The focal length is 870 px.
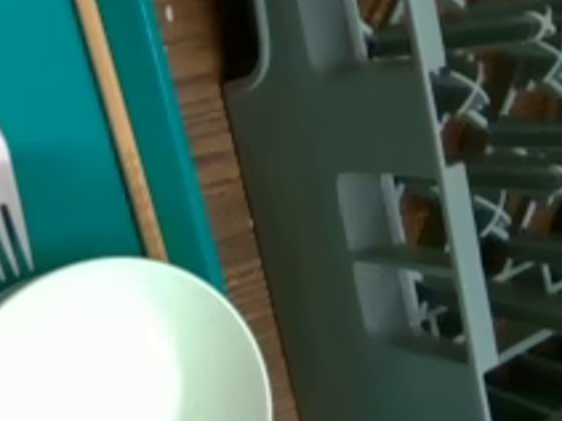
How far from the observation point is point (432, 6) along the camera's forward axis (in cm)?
25.3

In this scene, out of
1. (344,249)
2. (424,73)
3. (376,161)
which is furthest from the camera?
(344,249)

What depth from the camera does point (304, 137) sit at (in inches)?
11.98

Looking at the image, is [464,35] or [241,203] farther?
[241,203]

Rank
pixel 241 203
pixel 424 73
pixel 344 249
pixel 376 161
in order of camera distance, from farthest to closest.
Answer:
pixel 241 203 → pixel 344 249 → pixel 376 161 → pixel 424 73

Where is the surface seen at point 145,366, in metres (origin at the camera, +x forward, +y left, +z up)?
(0.307, 0.049, -0.056)

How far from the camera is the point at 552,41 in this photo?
0.392m

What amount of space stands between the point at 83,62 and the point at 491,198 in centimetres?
17.8

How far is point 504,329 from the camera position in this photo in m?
0.413

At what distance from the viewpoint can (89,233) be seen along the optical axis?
30.2 centimetres

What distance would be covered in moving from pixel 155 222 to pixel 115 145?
0.104ft

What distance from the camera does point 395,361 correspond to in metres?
0.306

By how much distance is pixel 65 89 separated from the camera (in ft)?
0.958

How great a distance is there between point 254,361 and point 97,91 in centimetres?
10.7

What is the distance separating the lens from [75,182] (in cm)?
29.7

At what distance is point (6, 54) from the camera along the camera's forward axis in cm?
27.9

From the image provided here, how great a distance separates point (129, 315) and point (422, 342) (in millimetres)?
99

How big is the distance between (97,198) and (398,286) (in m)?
0.108

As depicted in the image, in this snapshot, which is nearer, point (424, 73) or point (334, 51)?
point (424, 73)

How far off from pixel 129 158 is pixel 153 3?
5.8cm

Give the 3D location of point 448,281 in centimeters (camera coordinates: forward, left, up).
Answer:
(28.7, -5.3, -2.2)

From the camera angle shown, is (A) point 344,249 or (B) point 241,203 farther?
(B) point 241,203

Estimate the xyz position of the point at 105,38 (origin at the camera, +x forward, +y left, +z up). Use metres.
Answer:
(0.295, 0.062, 0.060)
